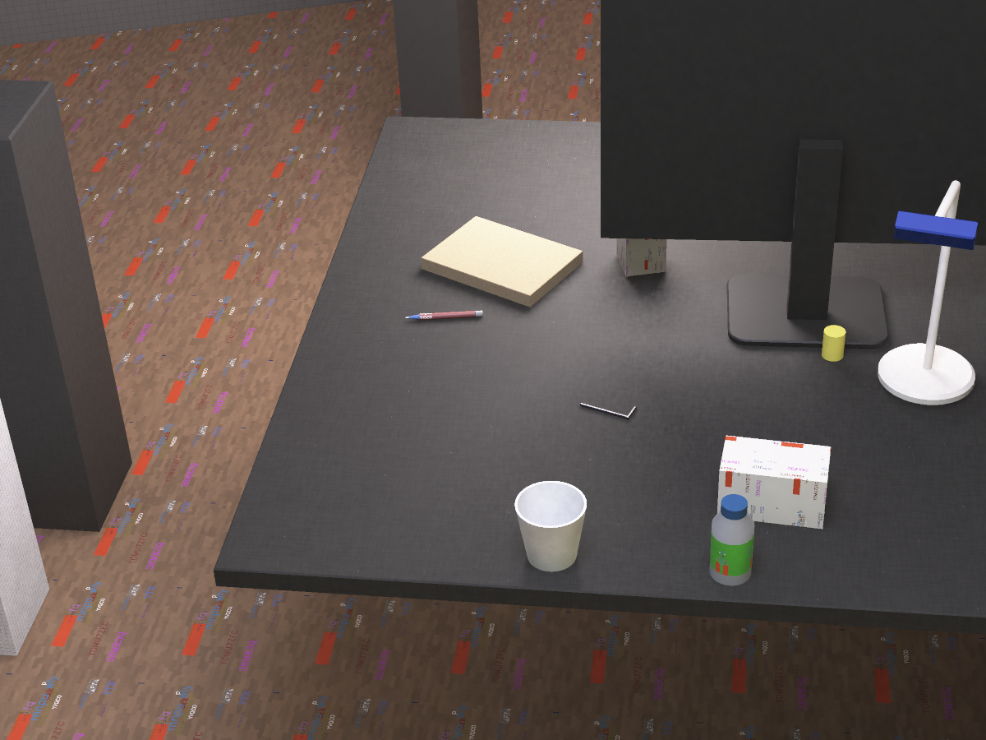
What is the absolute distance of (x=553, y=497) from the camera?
2023mm

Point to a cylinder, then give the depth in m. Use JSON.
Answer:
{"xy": [833, 343], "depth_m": 2.306}

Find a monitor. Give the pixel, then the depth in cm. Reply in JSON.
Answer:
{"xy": [791, 139], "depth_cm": 225.6}

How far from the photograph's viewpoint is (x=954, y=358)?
2289 mm

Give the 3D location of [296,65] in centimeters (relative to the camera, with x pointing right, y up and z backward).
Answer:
(-54.8, 84.8, -475.6)

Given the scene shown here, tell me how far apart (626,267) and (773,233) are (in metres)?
0.251

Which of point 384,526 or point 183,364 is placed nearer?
point 384,526

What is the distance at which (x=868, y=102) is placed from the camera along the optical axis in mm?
2214

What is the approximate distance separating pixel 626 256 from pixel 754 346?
9.92 inches

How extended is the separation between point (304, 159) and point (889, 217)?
227.1cm

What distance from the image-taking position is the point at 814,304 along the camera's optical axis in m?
2.373

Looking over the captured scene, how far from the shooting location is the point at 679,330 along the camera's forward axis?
7.861ft

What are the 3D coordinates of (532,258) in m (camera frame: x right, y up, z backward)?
(0.059, 0.165, -2.525)

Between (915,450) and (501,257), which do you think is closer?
(915,450)

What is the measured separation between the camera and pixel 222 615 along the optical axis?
2988 millimetres

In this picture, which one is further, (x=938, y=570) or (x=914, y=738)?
(x=914, y=738)

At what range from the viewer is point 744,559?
195.6cm

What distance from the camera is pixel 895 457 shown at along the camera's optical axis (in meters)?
2.152

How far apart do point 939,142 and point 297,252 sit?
6.586 feet
